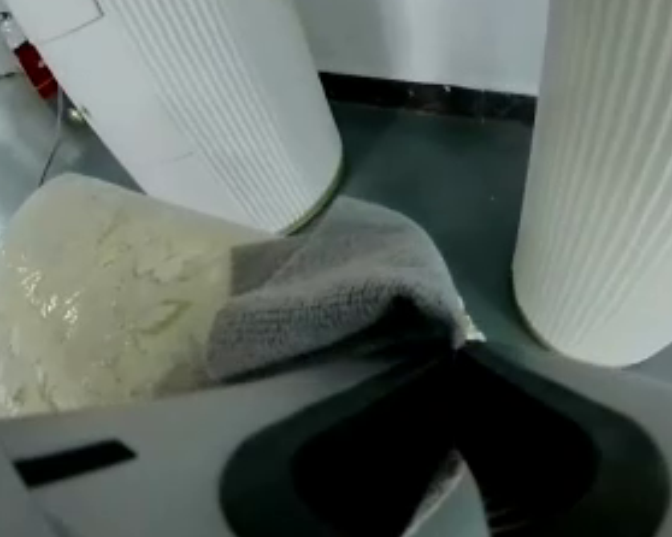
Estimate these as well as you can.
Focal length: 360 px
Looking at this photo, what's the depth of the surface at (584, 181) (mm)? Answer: Maybe 240 mm.
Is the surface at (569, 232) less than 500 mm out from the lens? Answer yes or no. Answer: Yes.
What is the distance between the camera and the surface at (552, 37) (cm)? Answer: Its depth is about 20.6 cm.
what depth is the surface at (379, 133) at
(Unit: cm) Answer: I'd estimate 80.4 cm.
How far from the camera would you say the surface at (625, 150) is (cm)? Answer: The depth is 18.1 cm.
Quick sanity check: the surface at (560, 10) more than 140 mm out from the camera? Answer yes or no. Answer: Yes.
